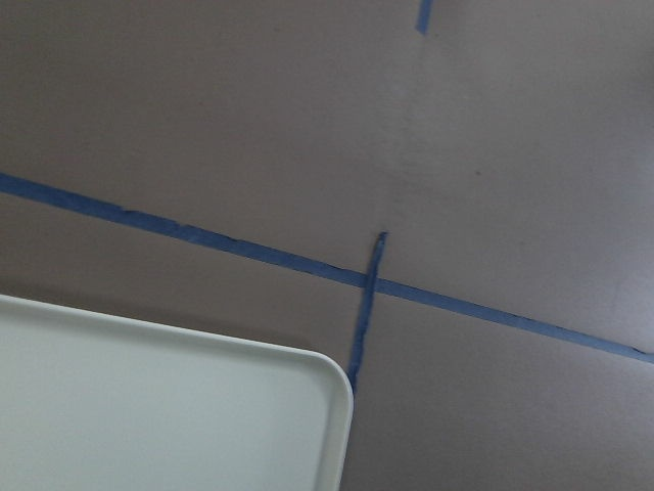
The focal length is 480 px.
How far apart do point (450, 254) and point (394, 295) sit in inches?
2.35

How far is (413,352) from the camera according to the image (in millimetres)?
341

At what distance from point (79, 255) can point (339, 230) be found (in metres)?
0.160

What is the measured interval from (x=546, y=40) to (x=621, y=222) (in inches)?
7.35

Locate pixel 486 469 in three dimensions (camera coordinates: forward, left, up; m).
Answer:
(0.356, -0.120, -0.166)

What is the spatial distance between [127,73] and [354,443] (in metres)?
0.272

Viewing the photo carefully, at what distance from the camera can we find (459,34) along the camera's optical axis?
0.396 m

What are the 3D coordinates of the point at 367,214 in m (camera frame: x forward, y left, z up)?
(0.339, -0.028, 0.024)

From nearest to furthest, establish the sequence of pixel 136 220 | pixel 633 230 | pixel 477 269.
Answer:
pixel 136 220
pixel 477 269
pixel 633 230

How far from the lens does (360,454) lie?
31.4cm

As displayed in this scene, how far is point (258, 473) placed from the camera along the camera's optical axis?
284 millimetres

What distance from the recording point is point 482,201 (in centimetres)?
38.5

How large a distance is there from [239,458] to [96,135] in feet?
0.673

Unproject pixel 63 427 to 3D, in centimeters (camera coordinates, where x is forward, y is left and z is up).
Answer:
(24.6, 13.7, -9.3)

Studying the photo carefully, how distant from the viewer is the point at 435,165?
0.370 metres

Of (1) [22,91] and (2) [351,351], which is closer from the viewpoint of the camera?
(1) [22,91]

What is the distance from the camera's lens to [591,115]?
45.4cm

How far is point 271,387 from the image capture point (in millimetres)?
294

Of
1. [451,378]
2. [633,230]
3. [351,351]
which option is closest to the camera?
[351,351]

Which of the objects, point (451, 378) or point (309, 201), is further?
point (451, 378)

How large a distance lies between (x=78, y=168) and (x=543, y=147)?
0.368 m

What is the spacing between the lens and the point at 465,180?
380mm

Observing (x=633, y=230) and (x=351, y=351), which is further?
(x=633, y=230)
